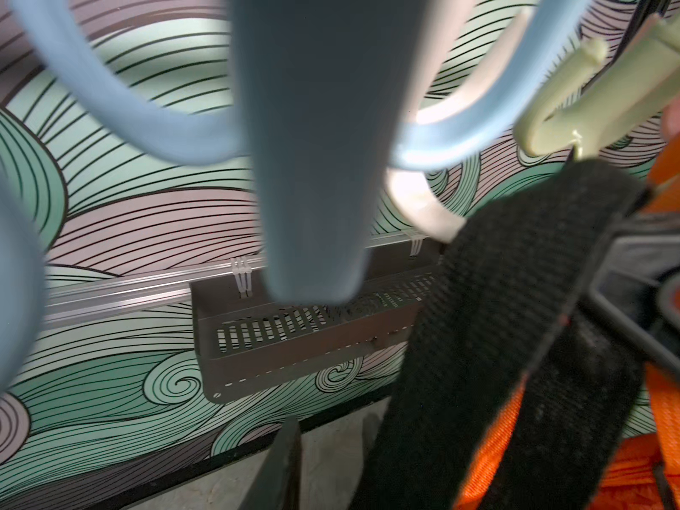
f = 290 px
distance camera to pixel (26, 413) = 35.9 cm
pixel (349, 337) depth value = 32.0 cm
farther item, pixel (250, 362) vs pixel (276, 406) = pixel (276, 406)
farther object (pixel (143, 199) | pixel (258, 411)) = pixel (258, 411)
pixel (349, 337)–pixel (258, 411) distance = 36.4 cm
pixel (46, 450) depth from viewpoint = 39.4 cm
